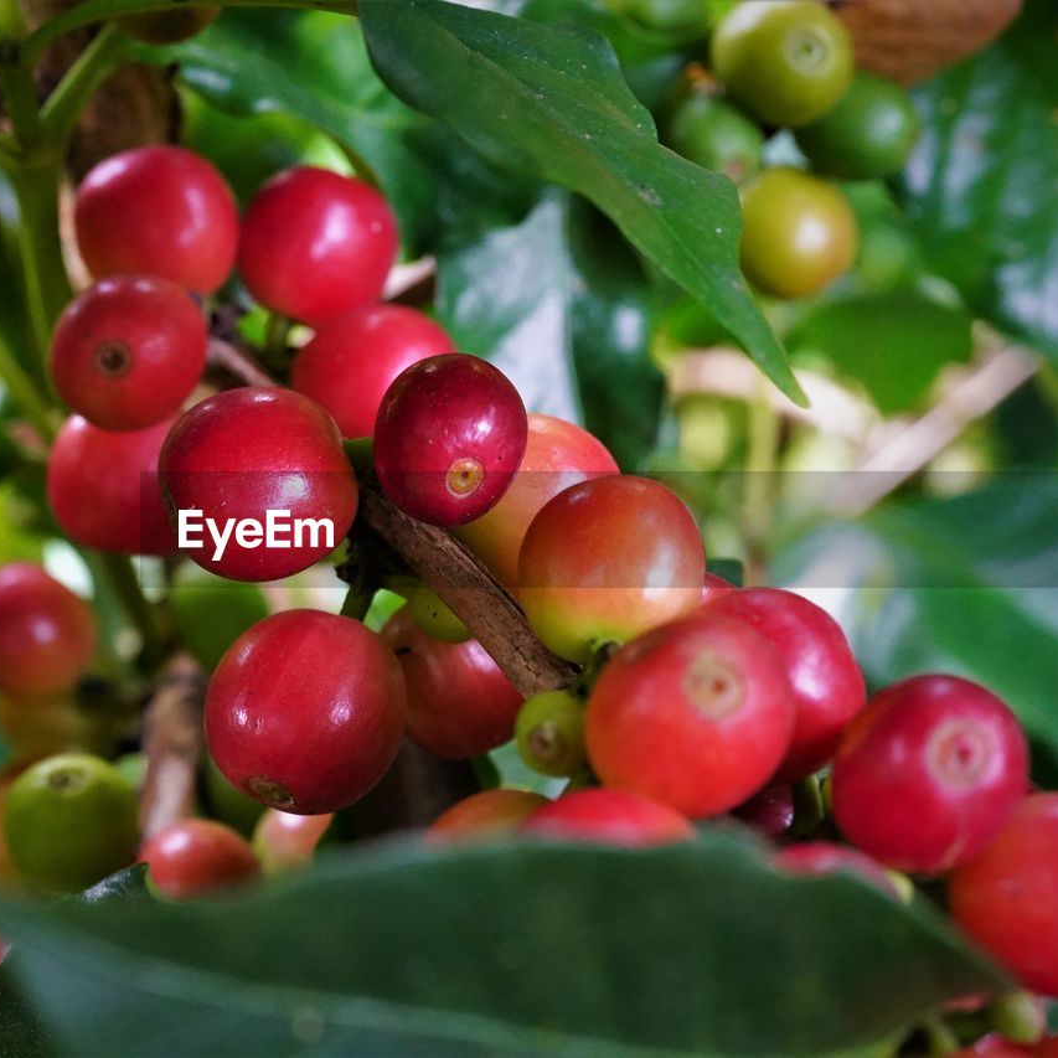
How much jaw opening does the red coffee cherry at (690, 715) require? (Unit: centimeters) 1.6 centimeters.
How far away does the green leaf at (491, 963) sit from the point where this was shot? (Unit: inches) 5.3 inches.
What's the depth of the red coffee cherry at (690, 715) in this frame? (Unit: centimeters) 15.2 centimeters.
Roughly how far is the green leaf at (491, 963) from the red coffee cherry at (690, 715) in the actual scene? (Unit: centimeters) 2.7 centimeters.
